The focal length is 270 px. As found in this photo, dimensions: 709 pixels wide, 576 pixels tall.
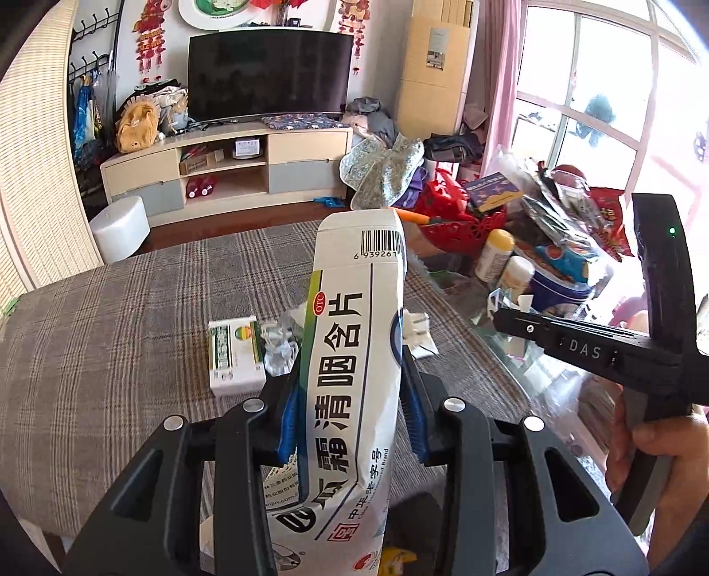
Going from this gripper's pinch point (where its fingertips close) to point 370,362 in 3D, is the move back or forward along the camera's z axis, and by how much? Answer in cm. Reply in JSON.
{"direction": "back", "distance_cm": 4.1}

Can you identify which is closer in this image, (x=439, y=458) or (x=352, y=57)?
(x=439, y=458)

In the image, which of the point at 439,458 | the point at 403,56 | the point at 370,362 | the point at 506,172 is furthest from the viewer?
the point at 403,56

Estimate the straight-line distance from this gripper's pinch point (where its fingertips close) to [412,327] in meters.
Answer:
0.226

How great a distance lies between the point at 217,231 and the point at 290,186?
0.508 meters

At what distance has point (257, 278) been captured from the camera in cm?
42.9

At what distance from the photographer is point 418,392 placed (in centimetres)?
8.3

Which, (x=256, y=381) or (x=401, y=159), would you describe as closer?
(x=256, y=381)

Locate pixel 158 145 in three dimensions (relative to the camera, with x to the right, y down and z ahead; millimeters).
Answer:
(-1057, -747, 1033)

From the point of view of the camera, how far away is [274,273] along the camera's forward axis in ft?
1.461

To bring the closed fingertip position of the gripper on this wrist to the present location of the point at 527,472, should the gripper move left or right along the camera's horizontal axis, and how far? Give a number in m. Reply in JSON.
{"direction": "right", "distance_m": 0.045}

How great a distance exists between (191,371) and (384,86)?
88.24 inches

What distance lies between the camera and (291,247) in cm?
50.9

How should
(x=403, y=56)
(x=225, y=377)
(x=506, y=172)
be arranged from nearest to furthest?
(x=225, y=377) < (x=506, y=172) < (x=403, y=56)

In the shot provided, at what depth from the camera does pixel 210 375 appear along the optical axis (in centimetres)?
26.0

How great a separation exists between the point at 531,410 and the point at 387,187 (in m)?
1.407

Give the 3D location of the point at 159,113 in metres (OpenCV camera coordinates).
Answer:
(-1.120, -0.980, 1.009)

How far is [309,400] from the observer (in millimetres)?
89

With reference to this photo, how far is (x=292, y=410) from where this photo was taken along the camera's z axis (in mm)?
83

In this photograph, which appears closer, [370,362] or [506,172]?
[370,362]

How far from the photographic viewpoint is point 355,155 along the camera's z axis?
158.5cm

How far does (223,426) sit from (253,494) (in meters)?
0.026

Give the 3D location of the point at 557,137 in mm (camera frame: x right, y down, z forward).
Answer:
(1437, -1053, 1327)

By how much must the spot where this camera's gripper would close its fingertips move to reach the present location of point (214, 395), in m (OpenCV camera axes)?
(-0.163, 0.093, 0.136)

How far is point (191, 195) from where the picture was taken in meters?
1.339

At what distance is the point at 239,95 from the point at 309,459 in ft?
6.346

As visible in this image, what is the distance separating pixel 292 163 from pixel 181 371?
1399 millimetres
